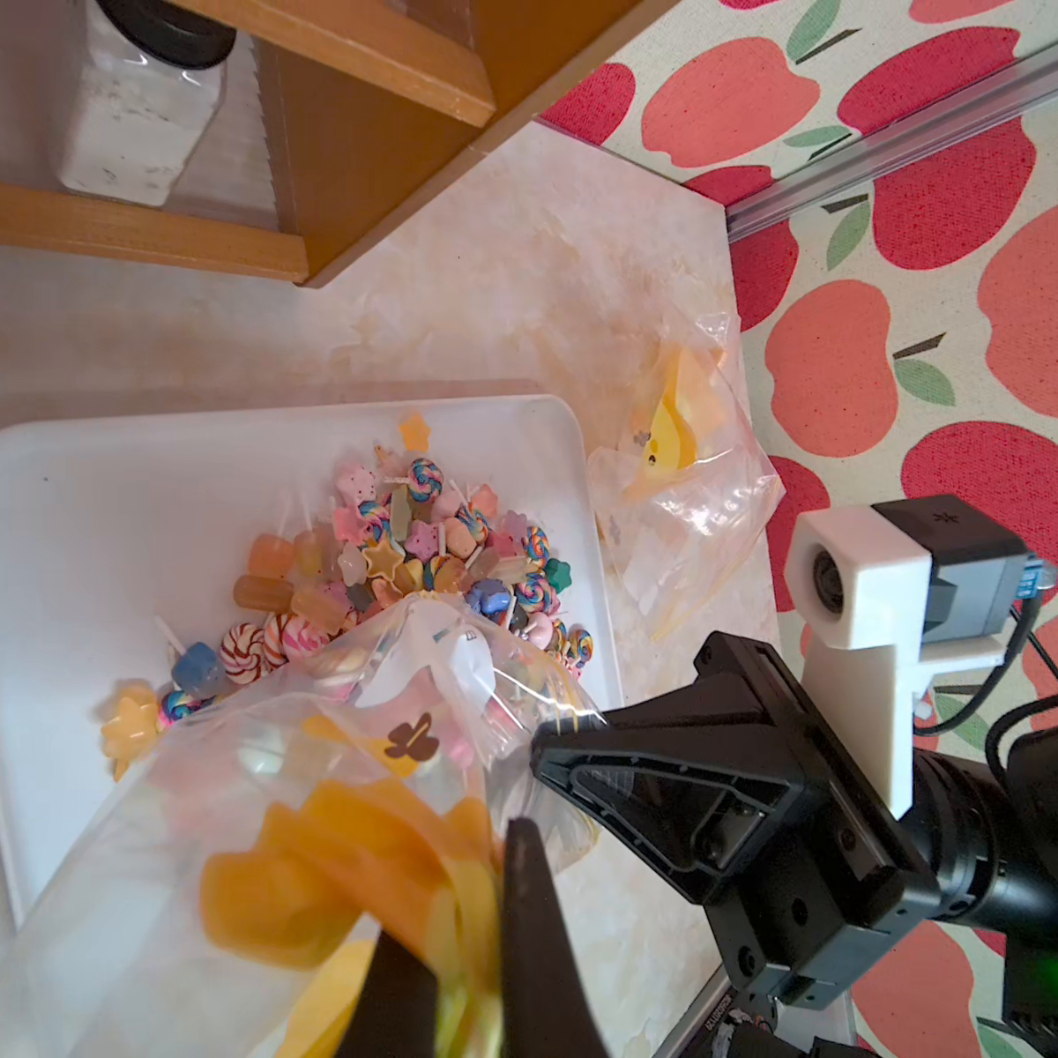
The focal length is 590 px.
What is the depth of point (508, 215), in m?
0.438
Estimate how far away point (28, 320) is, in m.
0.242
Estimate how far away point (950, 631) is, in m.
0.168
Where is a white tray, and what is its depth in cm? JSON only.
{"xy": [103, 519], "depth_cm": 25.0}
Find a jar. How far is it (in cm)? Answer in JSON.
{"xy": [145, 85], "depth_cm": 18.6}
